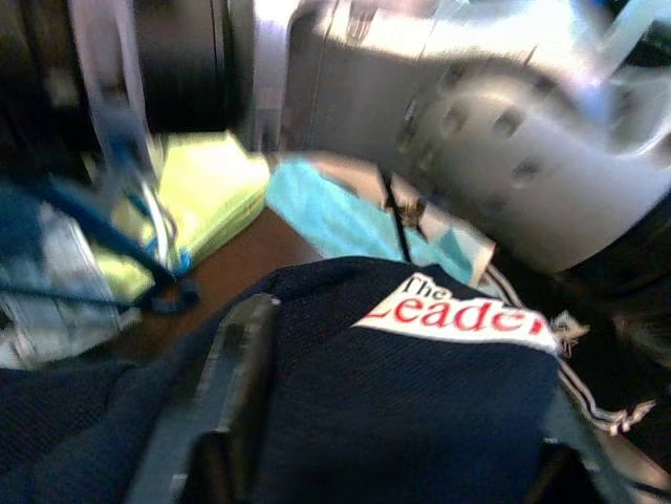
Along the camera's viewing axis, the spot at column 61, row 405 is 0.095 meters out.
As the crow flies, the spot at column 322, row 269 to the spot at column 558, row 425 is 0.068 meters.
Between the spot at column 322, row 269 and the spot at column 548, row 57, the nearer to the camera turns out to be the spot at column 548, row 57.
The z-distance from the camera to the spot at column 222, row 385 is 0.069 meters.
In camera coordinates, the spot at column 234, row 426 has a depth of 0.065 meters.
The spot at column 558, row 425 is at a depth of 0.064 meters.
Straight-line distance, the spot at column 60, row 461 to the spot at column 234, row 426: 0.036 meters.
